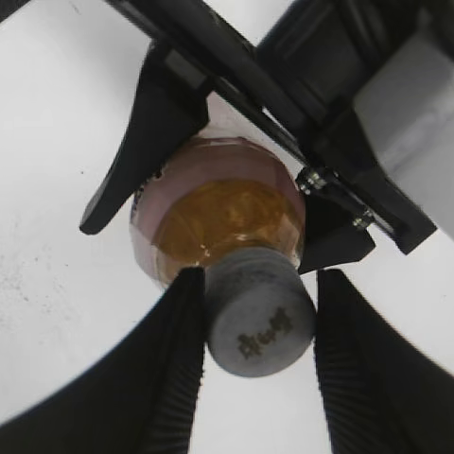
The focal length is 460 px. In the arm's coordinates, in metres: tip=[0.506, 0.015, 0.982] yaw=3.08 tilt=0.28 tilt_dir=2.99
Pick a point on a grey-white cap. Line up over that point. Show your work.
Grey-white cap: at (258, 326)
Going straight down, the gripper lands at: (262, 307)
Gap right in the image ~ -0.005 m
Gap up in the image ~ 0.006 m (measured parallel to the ground, though from here the point appears below the landing spot)
Image right, in the arm's axes = (cos(yaw), sin(yaw)) = (cos(3.08), sin(3.08)) = (-0.998, 0.062)
Image up, in the arm's axes = (-sin(yaw), cos(yaw)) = (-0.062, -0.998)
Move = gap right * image right + gap up * image up = -0.005 * (-0.998, 0.062) + 0.006 * (-0.062, -0.998) = (0.005, -0.006) m
Target = tip + move = (0.506, 0.015) + (0.005, -0.006) = (0.511, 0.009) m
Distance to move = sqrt(0.005**2 + (-0.006)**2) = 0.008 m
Lined up to begin with (within 0.02 m)? 0.008 < 0.02, so yes
